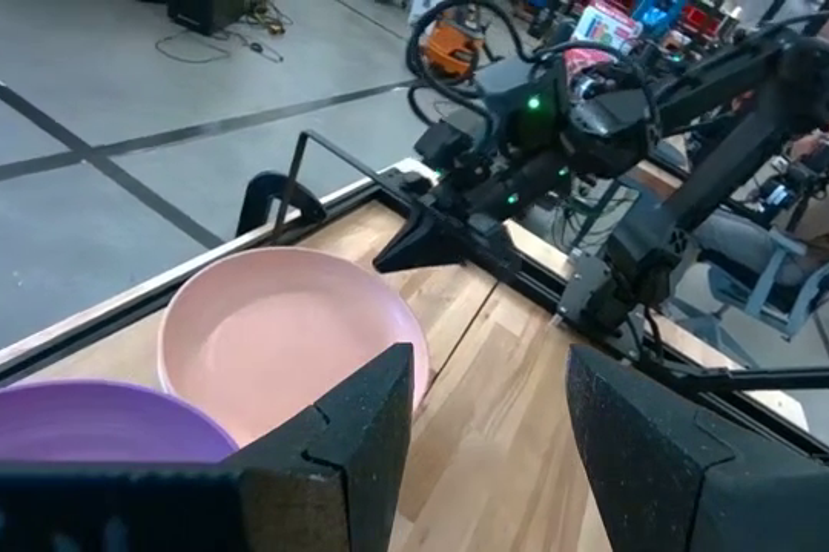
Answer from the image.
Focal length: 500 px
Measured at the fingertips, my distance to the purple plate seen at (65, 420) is 28.7 cm.
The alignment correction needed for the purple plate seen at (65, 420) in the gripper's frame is 22.7 cm to the left and 11.3 cm down.
